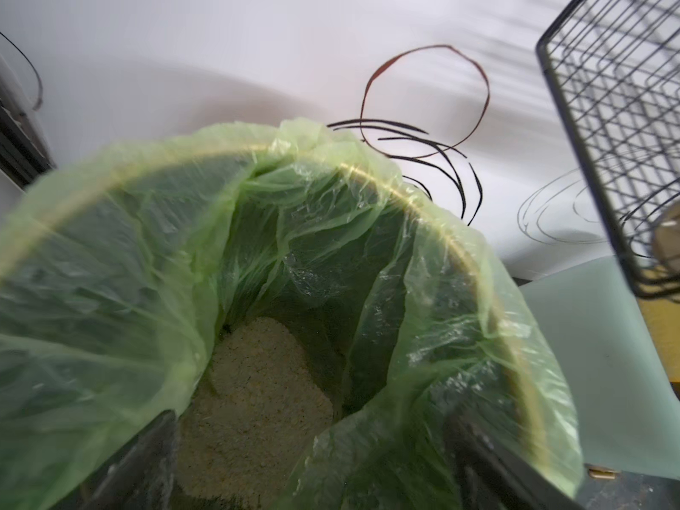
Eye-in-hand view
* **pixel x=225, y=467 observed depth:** 0.267 metres
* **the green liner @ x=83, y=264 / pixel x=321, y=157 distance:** 0.110 metres
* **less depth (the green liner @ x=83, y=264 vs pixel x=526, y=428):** the green liner @ x=83, y=264
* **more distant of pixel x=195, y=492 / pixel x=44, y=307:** pixel x=195, y=492
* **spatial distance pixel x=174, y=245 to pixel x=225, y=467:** 0.251 metres
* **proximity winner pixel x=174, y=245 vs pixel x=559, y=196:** pixel x=174, y=245
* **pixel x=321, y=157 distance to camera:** 0.142 metres
